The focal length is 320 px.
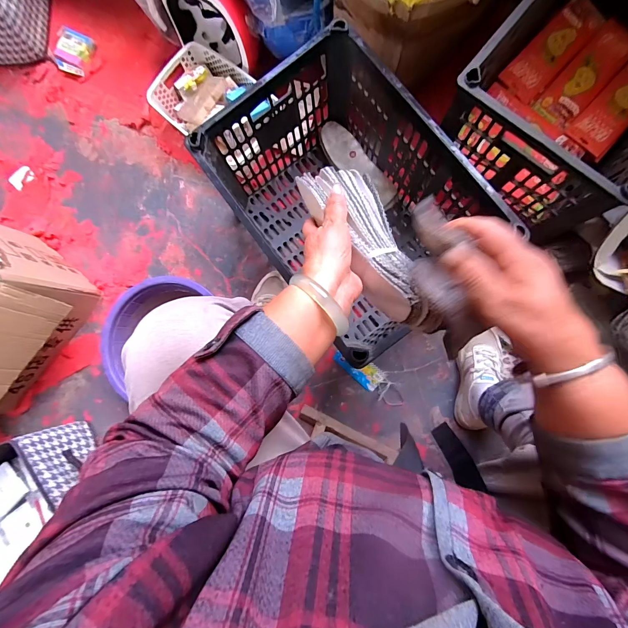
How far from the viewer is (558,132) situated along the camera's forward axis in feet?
2.311

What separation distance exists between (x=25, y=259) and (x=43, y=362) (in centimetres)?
29.5

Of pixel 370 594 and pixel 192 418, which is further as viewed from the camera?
pixel 192 418

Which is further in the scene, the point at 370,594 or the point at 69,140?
the point at 69,140

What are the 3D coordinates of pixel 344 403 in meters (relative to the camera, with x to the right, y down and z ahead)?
(0.072, 0.213, 0.767)

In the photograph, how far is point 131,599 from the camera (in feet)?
0.441

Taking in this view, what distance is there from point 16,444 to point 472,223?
0.883 metres

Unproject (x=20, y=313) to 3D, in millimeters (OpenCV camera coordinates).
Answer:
(-543, -1, 592)

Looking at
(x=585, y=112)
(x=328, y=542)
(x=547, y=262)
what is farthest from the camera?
(x=585, y=112)

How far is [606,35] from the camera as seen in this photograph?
704mm

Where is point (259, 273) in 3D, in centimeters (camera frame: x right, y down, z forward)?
(-13.7, -10.2, 81.5)

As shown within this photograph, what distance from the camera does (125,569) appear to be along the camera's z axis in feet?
0.468

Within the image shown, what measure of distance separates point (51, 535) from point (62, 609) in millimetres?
80

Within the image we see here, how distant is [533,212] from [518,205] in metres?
0.034

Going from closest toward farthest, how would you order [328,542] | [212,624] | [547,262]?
1. [212,624]
2. [328,542]
3. [547,262]

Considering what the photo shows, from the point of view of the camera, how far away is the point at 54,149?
88.2cm

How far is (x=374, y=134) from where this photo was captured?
68.3 cm

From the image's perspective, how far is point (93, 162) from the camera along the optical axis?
86.2 cm

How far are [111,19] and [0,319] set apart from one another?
86.4 cm

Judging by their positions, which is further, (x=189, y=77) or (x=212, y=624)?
(x=189, y=77)

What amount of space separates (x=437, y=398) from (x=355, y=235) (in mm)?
546

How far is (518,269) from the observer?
23.5cm

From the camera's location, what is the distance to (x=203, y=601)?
5.89 inches
